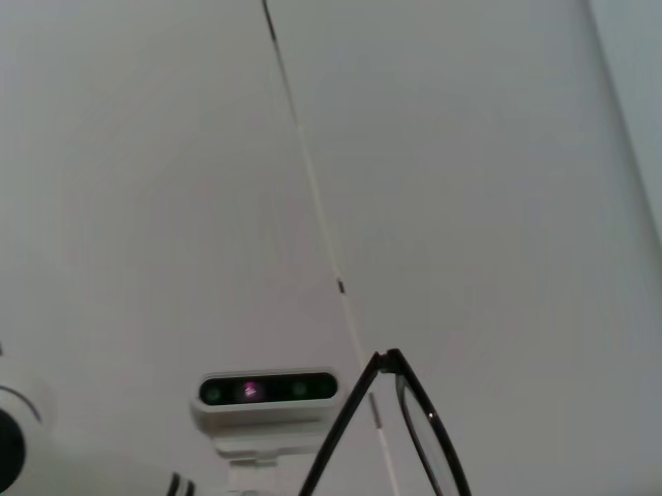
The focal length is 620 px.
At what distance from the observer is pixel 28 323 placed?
65.8 centimetres

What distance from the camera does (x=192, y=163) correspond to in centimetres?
68.0

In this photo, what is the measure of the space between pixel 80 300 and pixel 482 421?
44.6cm

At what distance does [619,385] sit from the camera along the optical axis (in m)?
0.682

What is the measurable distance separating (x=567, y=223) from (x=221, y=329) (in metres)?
0.393

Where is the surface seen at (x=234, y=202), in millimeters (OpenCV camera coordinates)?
(-112, -52, 678)

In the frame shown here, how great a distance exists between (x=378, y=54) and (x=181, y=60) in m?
0.214

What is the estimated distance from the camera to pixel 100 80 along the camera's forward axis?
26.85 inches

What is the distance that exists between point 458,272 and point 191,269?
0.289m

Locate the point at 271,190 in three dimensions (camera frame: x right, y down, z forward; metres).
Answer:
(-0.072, -0.064, 0.680)

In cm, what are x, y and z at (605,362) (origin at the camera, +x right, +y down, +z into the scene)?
(28.9, 12.2, 68.3)

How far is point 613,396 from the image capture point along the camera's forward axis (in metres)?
0.681

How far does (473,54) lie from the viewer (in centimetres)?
68.7

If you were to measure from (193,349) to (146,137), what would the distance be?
0.769 ft

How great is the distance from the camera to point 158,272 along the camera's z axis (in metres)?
0.671

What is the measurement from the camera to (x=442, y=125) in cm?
68.9

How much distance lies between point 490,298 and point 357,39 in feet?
1.041

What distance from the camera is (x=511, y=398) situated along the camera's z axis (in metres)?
0.677
